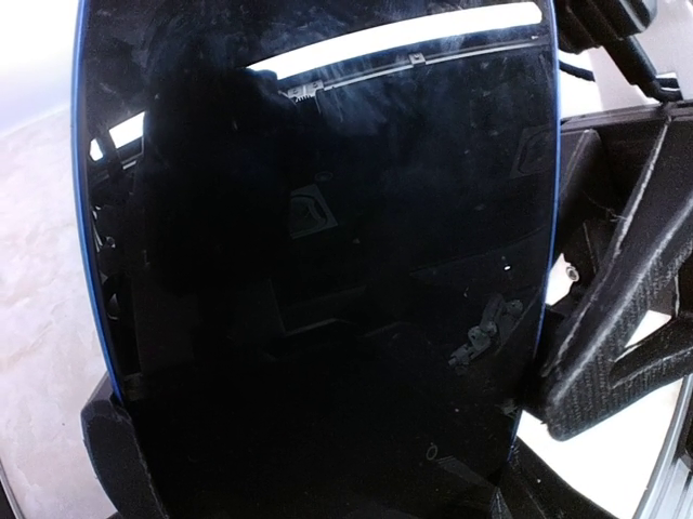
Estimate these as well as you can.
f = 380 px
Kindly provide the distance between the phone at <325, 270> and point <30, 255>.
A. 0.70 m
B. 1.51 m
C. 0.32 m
C
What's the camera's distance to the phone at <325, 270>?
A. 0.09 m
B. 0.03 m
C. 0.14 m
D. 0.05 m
D
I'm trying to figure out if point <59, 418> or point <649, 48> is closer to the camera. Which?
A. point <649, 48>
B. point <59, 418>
A
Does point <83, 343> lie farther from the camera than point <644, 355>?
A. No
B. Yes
B
